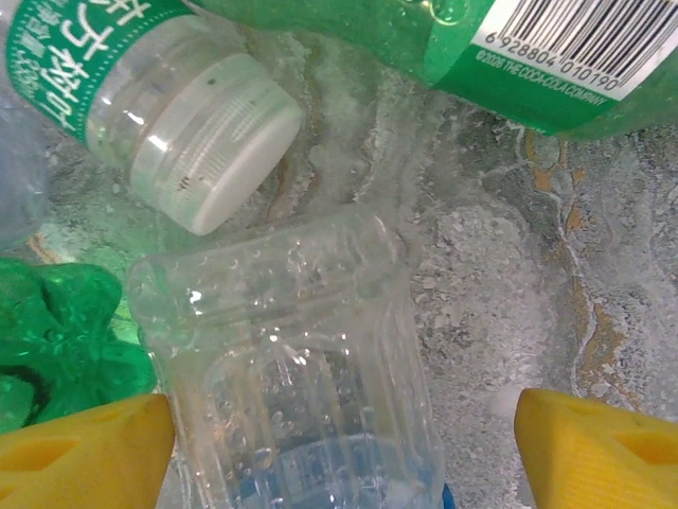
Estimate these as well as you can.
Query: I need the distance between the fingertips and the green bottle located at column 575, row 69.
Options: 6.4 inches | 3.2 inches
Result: 3.2 inches
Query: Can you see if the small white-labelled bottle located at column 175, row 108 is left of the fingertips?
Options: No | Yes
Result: Yes
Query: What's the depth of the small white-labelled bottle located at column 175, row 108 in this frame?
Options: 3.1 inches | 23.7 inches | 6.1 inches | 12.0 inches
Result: 3.1 inches
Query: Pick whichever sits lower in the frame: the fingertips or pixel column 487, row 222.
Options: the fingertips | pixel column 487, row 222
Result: the fingertips
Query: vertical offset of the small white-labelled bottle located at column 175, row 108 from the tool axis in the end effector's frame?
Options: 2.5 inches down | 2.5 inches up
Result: 2.5 inches up
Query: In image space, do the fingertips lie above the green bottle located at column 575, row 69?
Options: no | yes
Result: no
